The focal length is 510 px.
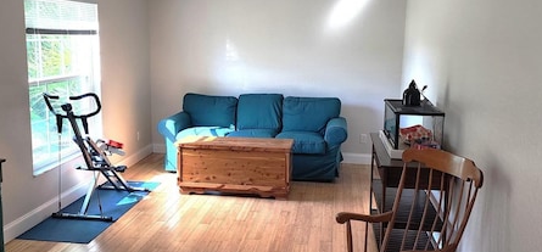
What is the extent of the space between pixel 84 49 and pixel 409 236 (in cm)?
337

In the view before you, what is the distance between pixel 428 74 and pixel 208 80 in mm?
2940

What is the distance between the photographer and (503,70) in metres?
2.28

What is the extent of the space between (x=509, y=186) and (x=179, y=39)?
187 inches

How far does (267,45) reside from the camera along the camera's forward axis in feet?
19.9

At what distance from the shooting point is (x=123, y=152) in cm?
496

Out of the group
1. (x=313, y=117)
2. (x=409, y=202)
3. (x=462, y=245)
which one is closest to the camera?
(x=462, y=245)

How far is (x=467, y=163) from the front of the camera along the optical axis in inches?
94.3

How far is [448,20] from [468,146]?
1042 millimetres

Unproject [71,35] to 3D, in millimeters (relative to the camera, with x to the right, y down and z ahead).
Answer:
(-1813, -817, 4516)

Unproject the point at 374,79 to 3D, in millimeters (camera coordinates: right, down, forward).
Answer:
(1199, -539, 5968)

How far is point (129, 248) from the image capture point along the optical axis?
3554 millimetres

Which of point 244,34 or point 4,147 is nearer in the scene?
point 4,147

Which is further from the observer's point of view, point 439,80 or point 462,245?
point 439,80

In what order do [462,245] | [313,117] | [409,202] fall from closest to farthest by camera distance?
1. [462,245]
2. [409,202]
3. [313,117]

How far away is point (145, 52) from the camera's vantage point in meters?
6.14

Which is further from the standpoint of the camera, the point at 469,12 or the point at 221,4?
the point at 221,4

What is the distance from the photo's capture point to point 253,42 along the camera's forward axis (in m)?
6.08

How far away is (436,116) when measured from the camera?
3.33m

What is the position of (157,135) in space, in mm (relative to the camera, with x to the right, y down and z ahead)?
(-1460, 126, 6476)

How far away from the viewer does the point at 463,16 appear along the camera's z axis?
304 cm

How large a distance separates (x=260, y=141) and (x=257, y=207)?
67 cm

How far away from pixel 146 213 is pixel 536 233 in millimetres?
3194
